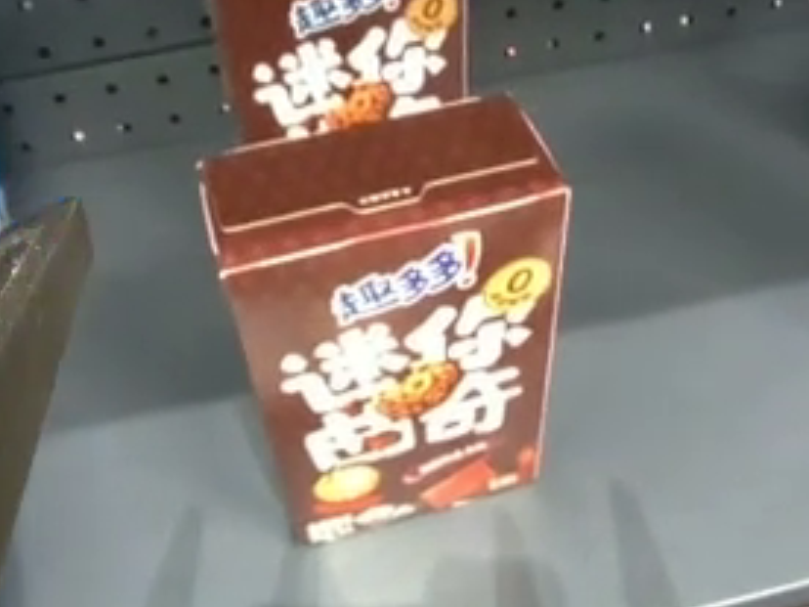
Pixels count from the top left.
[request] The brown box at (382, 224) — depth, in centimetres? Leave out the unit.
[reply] 25.7
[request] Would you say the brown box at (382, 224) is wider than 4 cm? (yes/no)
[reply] yes
